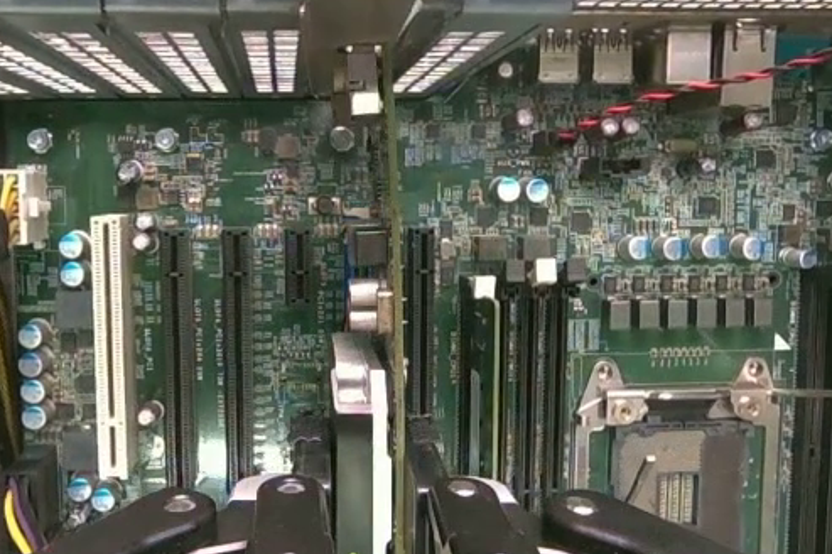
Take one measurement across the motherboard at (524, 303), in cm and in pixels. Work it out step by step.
Actual size ≈ 27.8 cm
Edge pixels: (15, 276), (804, 319)
Size in the image = √((804 − 15)² + (319 − 276)²) = 790 px
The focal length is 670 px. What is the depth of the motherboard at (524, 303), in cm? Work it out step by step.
Depth = focal length × actual size / size in the image = 670 × 27.8 / 790 = 23.6 cm
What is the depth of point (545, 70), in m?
0.211
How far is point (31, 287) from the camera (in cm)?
22.2
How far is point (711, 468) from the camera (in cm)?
23.7
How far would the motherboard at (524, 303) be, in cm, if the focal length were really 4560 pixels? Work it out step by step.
Depth = focal length × actual size / size in the image = 4560 × 27.8 / 790 = 160.5 cm
